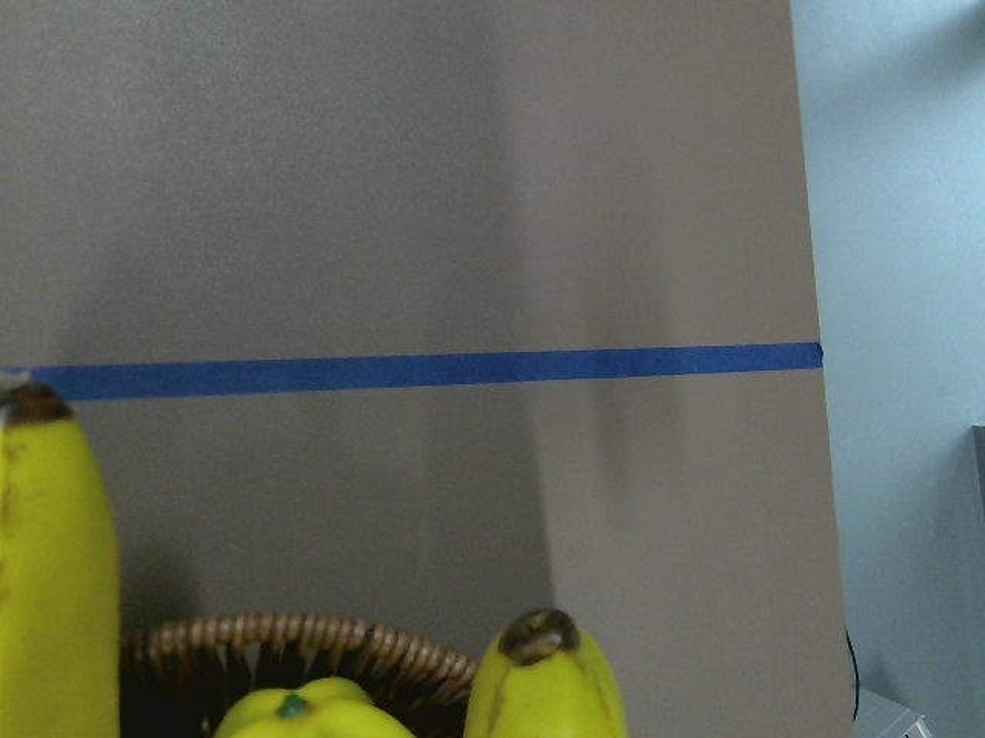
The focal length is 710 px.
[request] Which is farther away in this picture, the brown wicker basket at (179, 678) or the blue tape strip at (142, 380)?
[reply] The blue tape strip
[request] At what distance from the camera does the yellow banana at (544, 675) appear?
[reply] 0.132 metres
